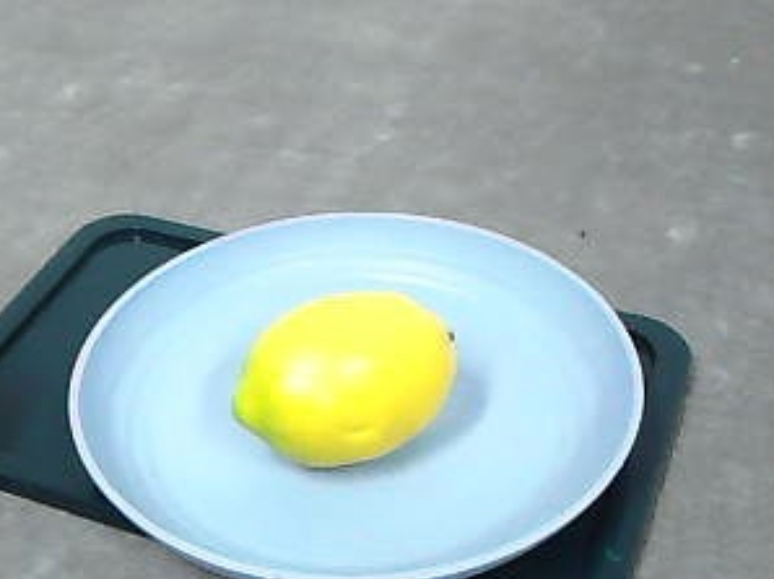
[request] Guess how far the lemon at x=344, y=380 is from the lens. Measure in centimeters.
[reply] 37.1 cm
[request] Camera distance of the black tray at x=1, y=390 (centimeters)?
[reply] 46.0 cm
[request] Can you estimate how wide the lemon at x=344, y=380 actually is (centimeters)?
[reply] 7.1 cm
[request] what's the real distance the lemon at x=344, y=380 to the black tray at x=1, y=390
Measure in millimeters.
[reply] 155 mm
